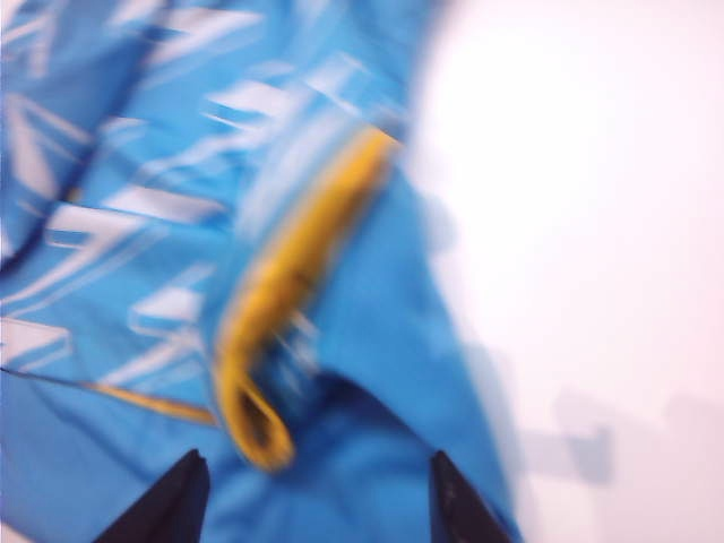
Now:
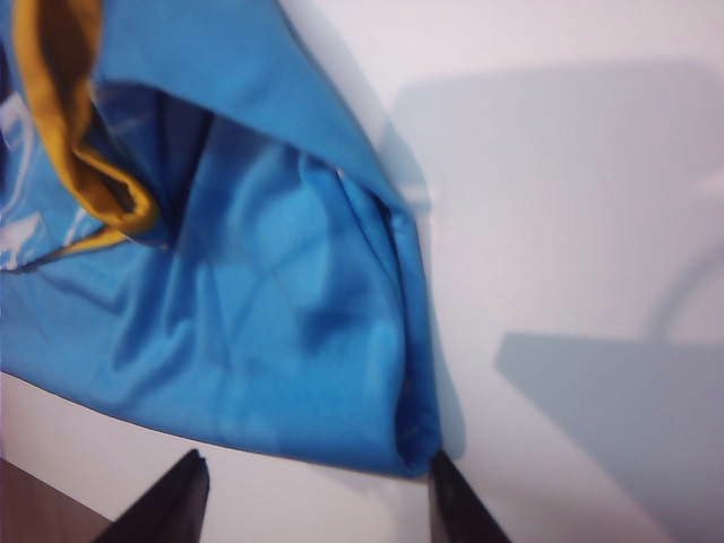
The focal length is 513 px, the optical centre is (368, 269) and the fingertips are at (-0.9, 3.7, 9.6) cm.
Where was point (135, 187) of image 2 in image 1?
[283, 433]
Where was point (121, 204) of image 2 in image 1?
[258, 434]
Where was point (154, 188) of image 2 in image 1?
[295, 434]
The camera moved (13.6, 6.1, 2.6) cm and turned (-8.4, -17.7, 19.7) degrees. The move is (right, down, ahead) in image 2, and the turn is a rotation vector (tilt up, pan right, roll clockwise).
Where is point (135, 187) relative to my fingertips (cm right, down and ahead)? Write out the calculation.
Same point in image 1: (283, 433)
Lens distortion: small
With the camera's turn undone = (283, 433) rotated by (8.4, 17.7, -19.7) degrees = (487, 347)
Disparity in x = 487 - 135 = 352 px
Pixels from centre = 487 - 368 = 119 px
Depth = (focal length × move right - pixels from centre × move ahead) / disparity = (513 × 13.6 - 119 × 2.6) / 352 = (6976.8 - 309.4) / 352 = 6667.4 / 352 = 18.9 cm
Right of the camera = (x - centre x) × depth / focal length = (135 - 368) × 18.9 / 513 = -8.6 cm
Down from the camera = (y - centre y) × depth / focal length = (187 - 269) × 18.9 / 513 = -3.0 cm
From the fingertips = (right, down, depth) - fingertips = (-8.6, -3.0, 18.9) - (-0.9, 3.7, 9.6) = (-7.7, -6.7, 9.3) cm
Would closing now pinch that exact spot? no
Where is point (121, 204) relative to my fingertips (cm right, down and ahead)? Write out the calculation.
Same point in image 1: (258, 434)
Lens distortion: small
With the camera's turn undone = (258, 434) rotated by (8.4, 17.7, -19.7) degrees = (464, 354)
Disparity in x = 464 - 121 = 343 px
Pixels from centre = 464 - 368 = 96 px
Depth = (focal length × move right - pixels from centre × move ahead) / disparity = (513 × 13.6 - 96 × 2.6) / 343 = (6976.8 - 249.6) / 343 = 6727.2 / 343 = 19.6 cm
Right of the camera = (x - centre x) × depth / focal length = (121 - 368) × 19.6 / 513 = -9.4 cm
Down from the camera = (y - centre y) × depth / focal length = (204 - 269) × 19.6 / 513 = -2.5 cm
From the fingertips = (right, down, depth) - fingertips = (-9.4, -2.5, 19.6) - (-0.9, 3.7, 9.6) = (-8.5, -6.2, 10.0) cm
Would closing now pinch that exact spot? no
